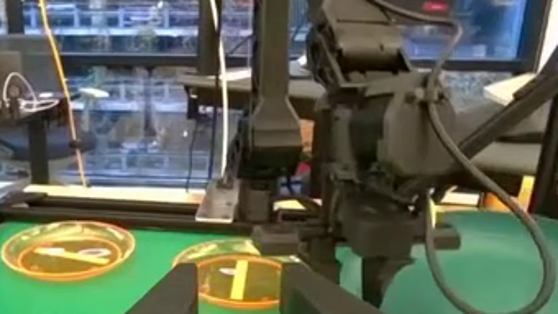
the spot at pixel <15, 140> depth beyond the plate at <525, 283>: 1794 mm
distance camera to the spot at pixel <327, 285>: 95 mm
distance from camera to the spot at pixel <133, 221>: 690 mm
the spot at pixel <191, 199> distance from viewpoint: 777 mm
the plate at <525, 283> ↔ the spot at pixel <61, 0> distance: 3107 mm
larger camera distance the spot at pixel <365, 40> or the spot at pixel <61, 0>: The spot at pixel <61, 0>
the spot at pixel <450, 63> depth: 3188 mm
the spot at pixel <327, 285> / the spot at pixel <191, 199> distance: 698 mm
